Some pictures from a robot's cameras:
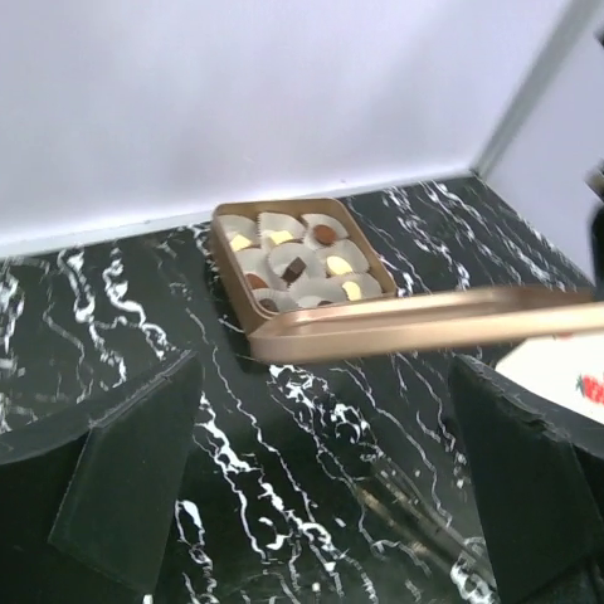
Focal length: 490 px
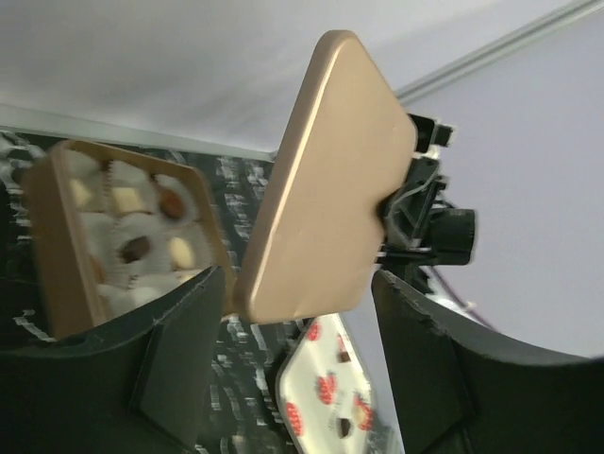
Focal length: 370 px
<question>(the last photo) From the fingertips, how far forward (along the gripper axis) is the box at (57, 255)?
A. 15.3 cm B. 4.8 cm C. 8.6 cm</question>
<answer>C</answer>
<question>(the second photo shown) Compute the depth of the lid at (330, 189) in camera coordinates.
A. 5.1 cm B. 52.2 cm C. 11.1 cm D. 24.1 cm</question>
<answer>D</answer>
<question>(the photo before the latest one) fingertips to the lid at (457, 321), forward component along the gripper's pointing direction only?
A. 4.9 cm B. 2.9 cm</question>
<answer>A</answer>
